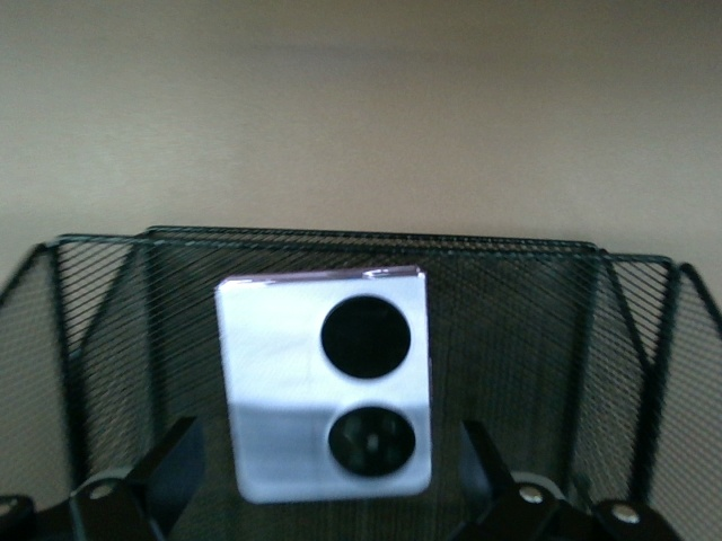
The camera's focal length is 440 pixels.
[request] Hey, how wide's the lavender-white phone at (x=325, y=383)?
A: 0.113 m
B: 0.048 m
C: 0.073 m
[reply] C
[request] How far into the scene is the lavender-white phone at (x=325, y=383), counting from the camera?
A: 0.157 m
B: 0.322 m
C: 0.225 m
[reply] A
